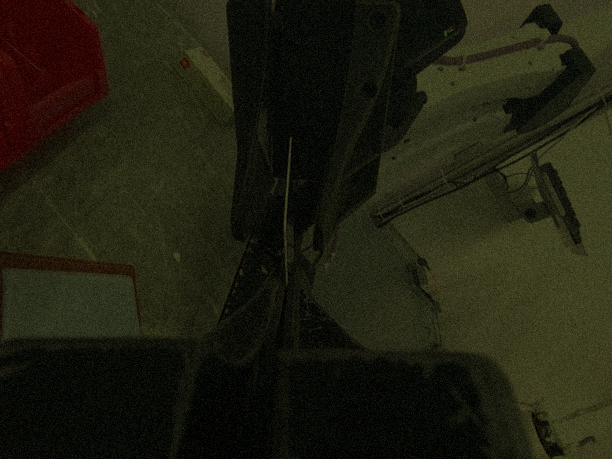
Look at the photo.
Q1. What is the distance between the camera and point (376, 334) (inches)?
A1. 26

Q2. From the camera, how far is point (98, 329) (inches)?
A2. 11

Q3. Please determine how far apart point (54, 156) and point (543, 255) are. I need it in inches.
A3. 51

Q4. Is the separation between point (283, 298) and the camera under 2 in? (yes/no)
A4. No.

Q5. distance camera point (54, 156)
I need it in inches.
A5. 13

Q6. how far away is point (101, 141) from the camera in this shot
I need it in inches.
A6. 15

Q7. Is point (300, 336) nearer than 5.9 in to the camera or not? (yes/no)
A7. Yes.

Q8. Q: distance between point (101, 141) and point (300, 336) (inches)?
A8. 15

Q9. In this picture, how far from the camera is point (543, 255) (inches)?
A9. 46

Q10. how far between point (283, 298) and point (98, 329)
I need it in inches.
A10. 10

